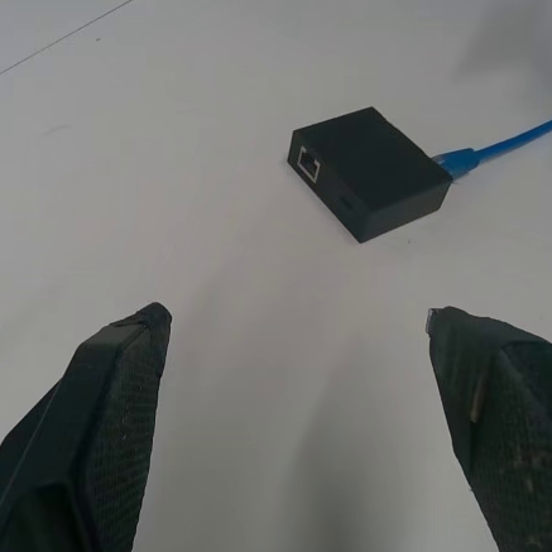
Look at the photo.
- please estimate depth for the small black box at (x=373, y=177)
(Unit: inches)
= 7.9
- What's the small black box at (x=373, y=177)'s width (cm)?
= 5.8
